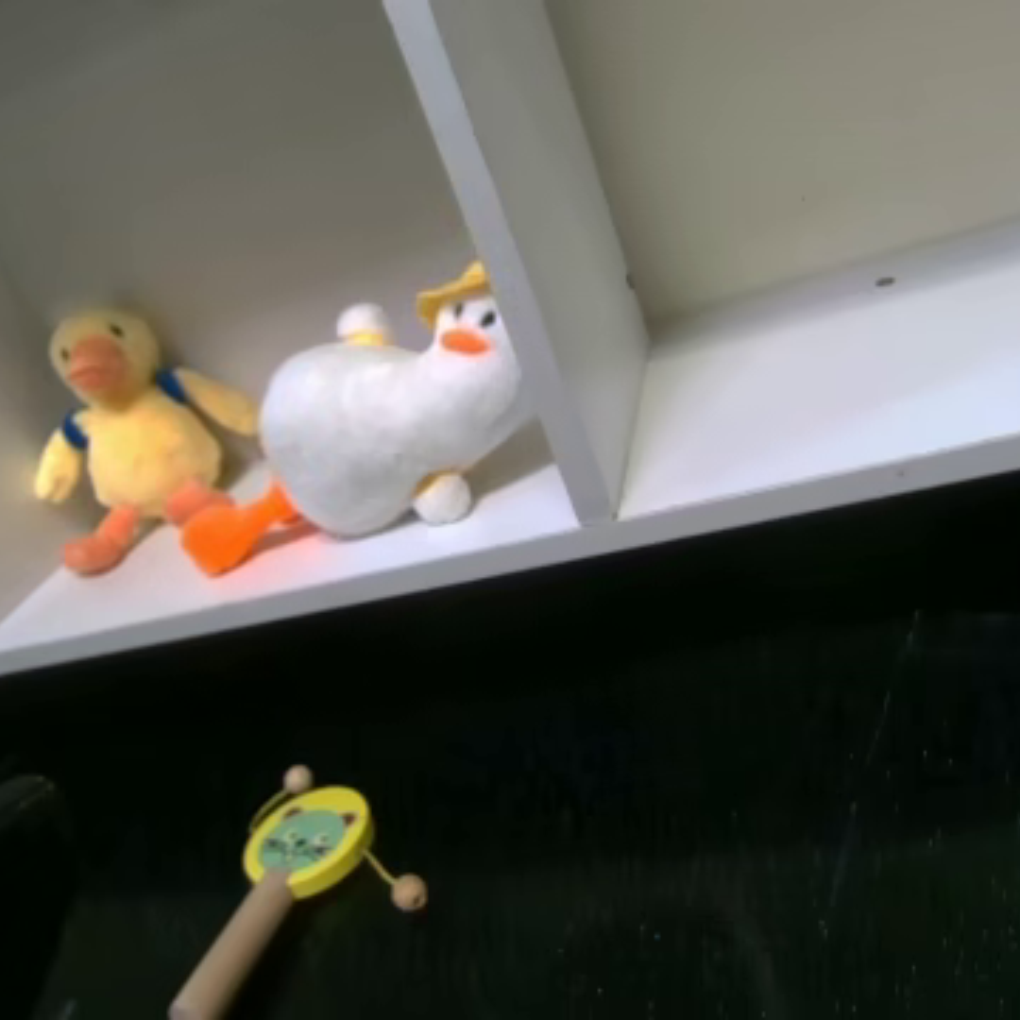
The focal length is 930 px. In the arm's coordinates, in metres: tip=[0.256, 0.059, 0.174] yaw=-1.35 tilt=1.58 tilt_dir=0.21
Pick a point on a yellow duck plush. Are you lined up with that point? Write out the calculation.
Yellow duck plush: pixel (143, 440)
Spot straight below the gripper: below the image
Gap right in the image: about -0.215 m
Gap up in the image: about 0.349 m
Image right, in the arm's axes = (cos(yaw), sin(yaw)) = (cos(-1.35), sin(-1.35)) = (0.219, -0.976)
Image up, in the arm's axes = (-sin(yaw), cos(yaw)) = (0.976, 0.219)
Move = gap right * image right + gap up * image up = -0.215 * (0.219, -0.976) + 0.349 * (0.976, 0.219) = (0.294, 0.286) m
Goal = tip + move = (0.256, 0.059) + (0.294, 0.286) = (0.550, 0.345) m
Length of the move = sqrt(0.294^2 + 0.286^2) = 0.410 m
Lined up (within 0.02 m)? 0.410 >= 0.02, so no
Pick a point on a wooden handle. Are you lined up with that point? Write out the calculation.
Wooden handle: pixel (239, 947)
Spot straight below the gripper: below the image
Gap right in the image: about -0.162 m
Gap up in the image: about 0.136 m
Image right, in the arm's axes = (cos(yaw), sin(yaw)) = (cos(-1.35), sin(-1.35)) = (0.219, -0.976)
Image up, in the arm's axes = (-sin(yaw), cos(yaw)) = (0.976, 0.219)
Move = gap right * image right + gap up * image up = -0.162 * (0.219, -0.976) + 0.136 * (0.976, 0.219) = (0.097, 0.188) m
Goal = tip + move = (0.256, 0.059) + (0.097, 0.188) = (0.353, 0.247) m
Length of the move = sqrt(0.097^2 + 0.188^2) = 0.212 m
Lined up (within 0.02 m)? 0.212 >= 0.02, so no
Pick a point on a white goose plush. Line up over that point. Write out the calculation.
White goose plush: pixel (383, 415)
Spot straight below the gripper: below the image
Gap right in the image: about -0.067 m
Gap up in the image: about 0.248 m
Image right, in the arm's axes = (cos(yaw), sin(yaw)) = (cos(-1.35), sin(-1.35)) = (0.219, -0.976)
Image up, in the arm's axes = (-sin(yaw), cos(yaw)) = (0.976, 0.219)
Move = gap right * image right + gap up * image up = -0.067 * (0.219, -0.976) + 0.248 * (0.976, 0.219) = (0.227, 0.120) m
Goal = tip + move = (0.256, 0.059) + (0.227, 0.120) = (0.483, 0.179) m
Length of the move = sqrt(0.227^2 + 0.120^2) = 0.257 m
Lined up before the move (within 0.02 m)? 0.257 >= 0.02, so no
